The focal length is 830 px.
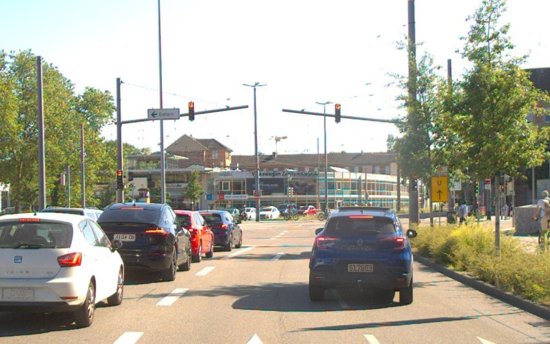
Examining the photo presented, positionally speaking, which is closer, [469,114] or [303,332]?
[303,332]

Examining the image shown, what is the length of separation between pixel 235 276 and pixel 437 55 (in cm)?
1498

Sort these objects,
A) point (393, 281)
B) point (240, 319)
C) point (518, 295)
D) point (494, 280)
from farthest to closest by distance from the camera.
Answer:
point (494, 280) → point (518, 295) → point (393, 281) → point (240, 319)

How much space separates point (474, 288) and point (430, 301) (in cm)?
271

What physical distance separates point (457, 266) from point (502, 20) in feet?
19.0

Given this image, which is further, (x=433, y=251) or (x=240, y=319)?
(x=433, y=251)

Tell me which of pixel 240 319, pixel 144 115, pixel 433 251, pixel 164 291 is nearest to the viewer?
pixel 240 319

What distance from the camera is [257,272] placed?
20.2 m

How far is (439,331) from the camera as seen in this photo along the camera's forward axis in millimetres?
10876

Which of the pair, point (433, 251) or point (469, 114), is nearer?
point (469, 114)

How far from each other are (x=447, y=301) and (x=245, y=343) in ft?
19.2

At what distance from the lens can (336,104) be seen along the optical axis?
3921 centimetres

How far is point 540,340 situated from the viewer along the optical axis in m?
10.2

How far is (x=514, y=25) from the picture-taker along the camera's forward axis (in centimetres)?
2001

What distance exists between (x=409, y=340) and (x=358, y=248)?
3.76 metres

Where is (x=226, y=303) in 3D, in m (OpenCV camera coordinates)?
(-0.82, 2.09, 13.80)

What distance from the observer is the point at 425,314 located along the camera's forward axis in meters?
12.6

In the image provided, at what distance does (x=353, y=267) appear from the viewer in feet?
45.1

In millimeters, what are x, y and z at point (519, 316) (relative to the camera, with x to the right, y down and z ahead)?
(3678, 2079, 12498)

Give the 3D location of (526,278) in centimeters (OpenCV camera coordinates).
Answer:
(456, 185, 1514)

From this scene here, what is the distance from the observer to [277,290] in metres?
16.3

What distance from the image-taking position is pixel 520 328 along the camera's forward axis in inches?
444

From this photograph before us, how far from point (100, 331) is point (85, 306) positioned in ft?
1.51
